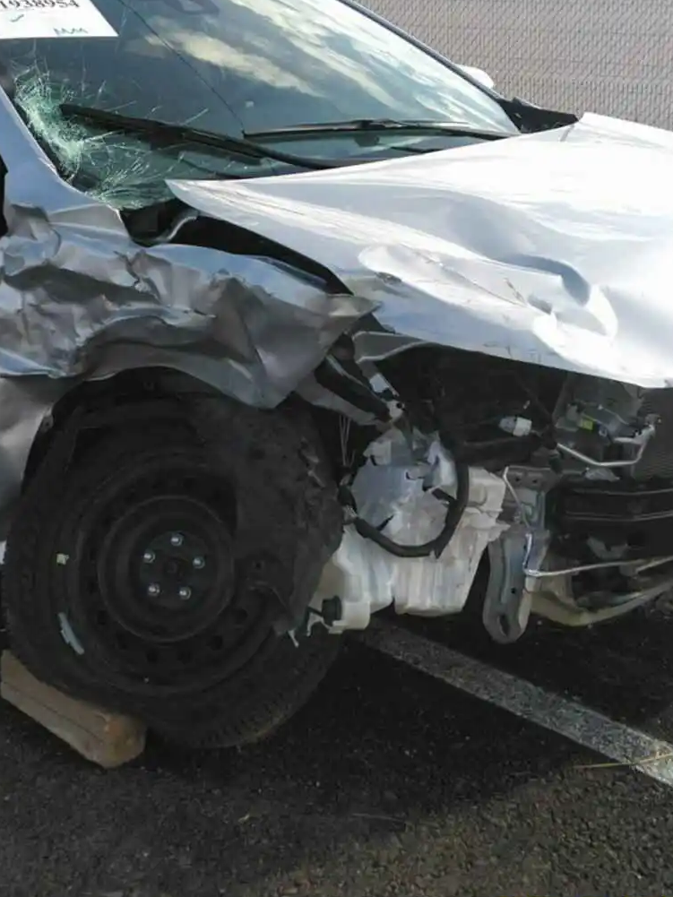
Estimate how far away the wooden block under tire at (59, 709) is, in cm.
281.6
